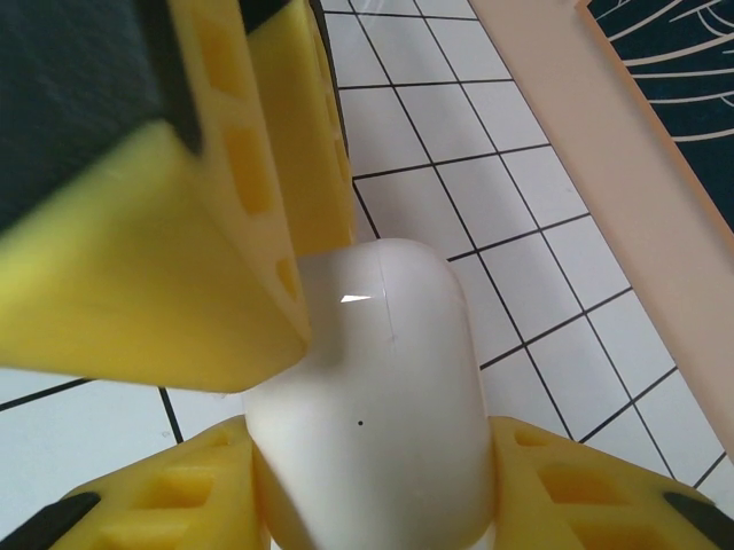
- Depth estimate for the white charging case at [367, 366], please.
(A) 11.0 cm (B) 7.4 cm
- B
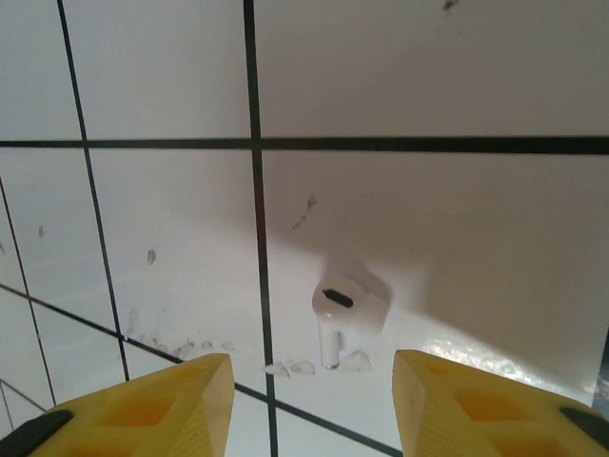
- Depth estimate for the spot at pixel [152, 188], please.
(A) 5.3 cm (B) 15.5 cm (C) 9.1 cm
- B
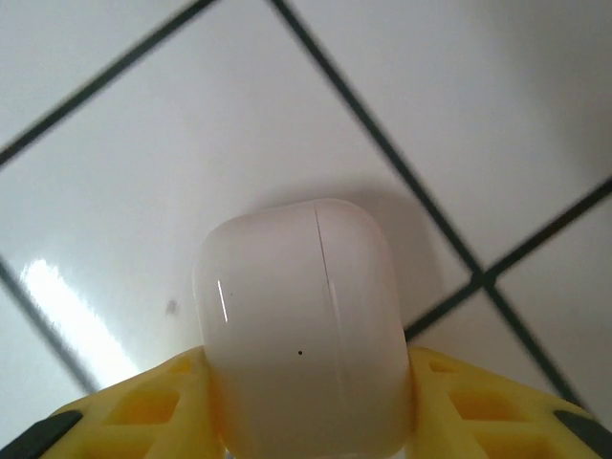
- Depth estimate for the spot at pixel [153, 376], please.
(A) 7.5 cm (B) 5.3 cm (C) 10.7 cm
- A
